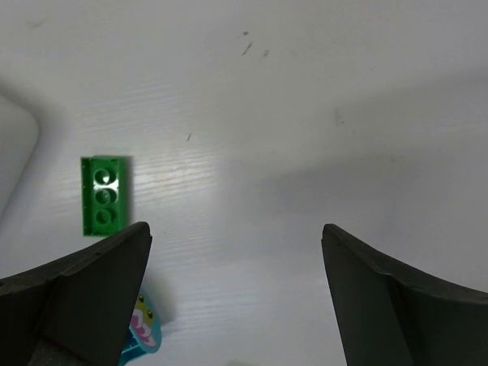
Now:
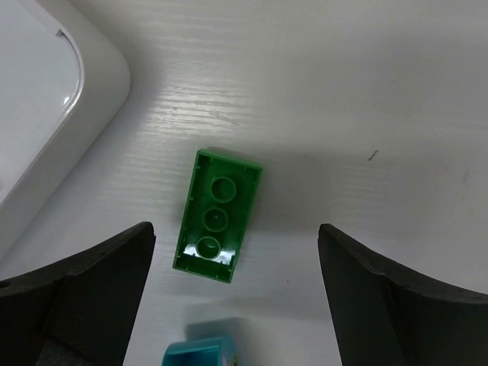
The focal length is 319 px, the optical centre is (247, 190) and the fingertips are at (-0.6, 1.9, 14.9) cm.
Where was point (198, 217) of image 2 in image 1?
[93, 200]
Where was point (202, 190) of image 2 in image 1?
[91, 182]
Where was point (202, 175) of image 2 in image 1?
[89, 172]
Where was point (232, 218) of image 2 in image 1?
[113, 195]
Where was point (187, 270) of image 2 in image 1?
[92, 235]
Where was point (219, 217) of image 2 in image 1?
[105, 195]
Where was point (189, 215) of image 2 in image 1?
[86, 199]
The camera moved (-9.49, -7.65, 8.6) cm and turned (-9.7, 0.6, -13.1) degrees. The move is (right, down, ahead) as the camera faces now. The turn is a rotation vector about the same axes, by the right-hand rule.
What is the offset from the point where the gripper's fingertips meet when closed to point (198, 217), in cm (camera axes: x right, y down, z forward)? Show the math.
Match in image 1: (93, 200)
Lens distortion: small
Corrected for the turn = (93, 200) rotated by (9.7, -0.6, 13.1) degrees = (94, 109)
Disparity in y = 109 - 217 = -108 px
Pixels from centre = 109 - 190 = -81 px
Depth = (focal length × move down - pixels from centre × move ahead) / disparity = (319 × (-7.65) - (-81) × 8.6) / (-108) = (-2440.35 - (-696.6)) / (-108) = -1743.75 / (-108) = 16.1 cm
Right of the camera = (x - centre x) × depth / focal length = (198 - 247) × 16.1 / 319 = -2.5 cm
Down from the camera = (y - centre y) × depth / focal length = (217 - 190) × 16.1 / 319 = 1.4 cm
Offset = (right, down, depth) - fingertips = (-2.5, 1.4, 16.1) - (-0.6, 1.9, 14.9) = (-1.9, -0.5, 1.2) cm
Between the fingers? maybe
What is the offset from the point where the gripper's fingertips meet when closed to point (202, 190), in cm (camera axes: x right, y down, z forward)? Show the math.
Match in image 1: (91, 182)
Lens distortion: small
Corrected for the turn = (91, 182) rotated by (9.7, -0.6, 13.1) degrees = (95, 90)
Disparity in x = 95 - 202 = -107 px
Pixels from centre = 95 - 247 = -152 px
Depth = (focal length × move right - pixels from centre × move ahead) / disparity = (319 × (-9.49) - (-152) × 8.6) / (-107) = (-3027.31 - (-1307.2)) / (-107) = -1720.11 / (-107) = 16.1 cm
Right of the camera = (x - centre x) × depth / focal length = (202 - 247) × 16.1 / 319 = -2.3 cm
Down from the camera = (y - centre y) × depth / focal length = (190 - 190) × 16.1 / 319 = 0.0 cm
Offset = (right, down, depth) - fingertips = (-2.3, 0.0, 16.1) - (-0.6, 1.9, 14.9) = (-1.7, -1.9, 1.2) cm
Between the fingers? no
